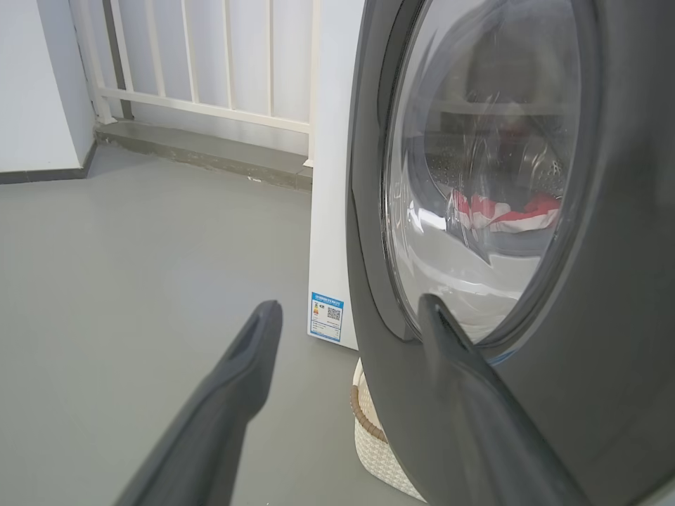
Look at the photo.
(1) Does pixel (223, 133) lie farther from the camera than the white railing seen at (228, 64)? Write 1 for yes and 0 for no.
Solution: 1
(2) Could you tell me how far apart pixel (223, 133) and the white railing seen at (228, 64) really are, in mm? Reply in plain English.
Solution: Between pixel (223, 133) and the white railing seen at (228, 64), the distance is 279 millimeters.
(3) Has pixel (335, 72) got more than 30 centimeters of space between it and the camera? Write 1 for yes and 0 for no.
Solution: 1
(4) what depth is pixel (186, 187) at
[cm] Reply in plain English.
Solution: Pixel (186, 187) appears at a camera distance of 127.2 centimeters.
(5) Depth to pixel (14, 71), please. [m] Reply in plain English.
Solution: The distance between the lens and pixel (14, 71) is 1.085 meters.
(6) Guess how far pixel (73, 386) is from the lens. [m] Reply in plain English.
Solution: Looking through the camera, pixel (73, 386) is about 0.574 meters away.
